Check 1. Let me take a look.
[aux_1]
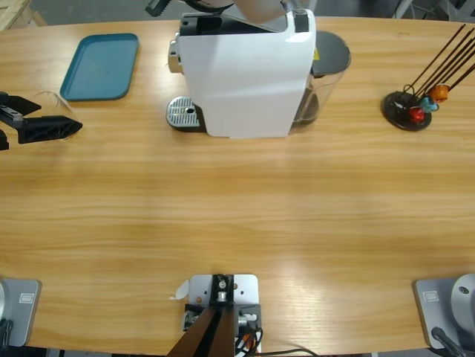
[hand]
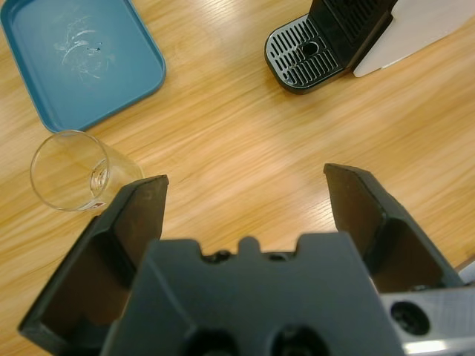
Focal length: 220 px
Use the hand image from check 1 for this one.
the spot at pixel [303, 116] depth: 283 mm.
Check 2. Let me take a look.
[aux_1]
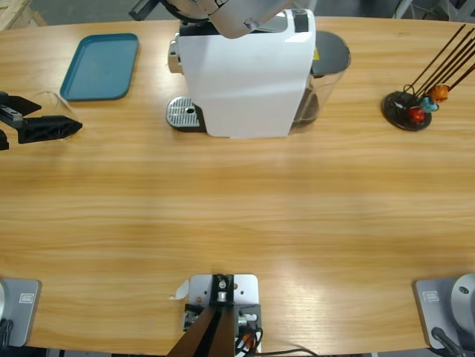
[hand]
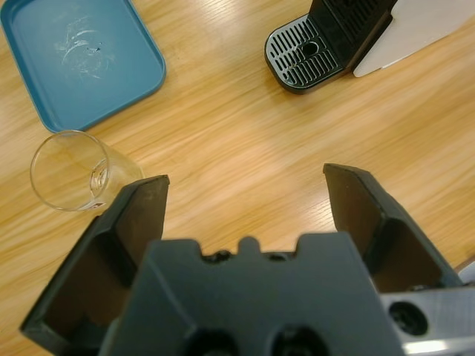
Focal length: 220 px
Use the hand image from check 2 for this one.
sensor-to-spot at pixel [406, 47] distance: 260 mm.
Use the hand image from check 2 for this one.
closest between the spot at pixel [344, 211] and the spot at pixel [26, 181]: The spot at pixel [344, 211].
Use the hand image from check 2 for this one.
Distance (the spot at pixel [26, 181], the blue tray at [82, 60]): 171 mm.
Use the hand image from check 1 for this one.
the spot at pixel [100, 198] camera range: 205 mm.
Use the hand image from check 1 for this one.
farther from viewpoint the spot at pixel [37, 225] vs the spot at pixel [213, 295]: The spot at pixel [37, 225].
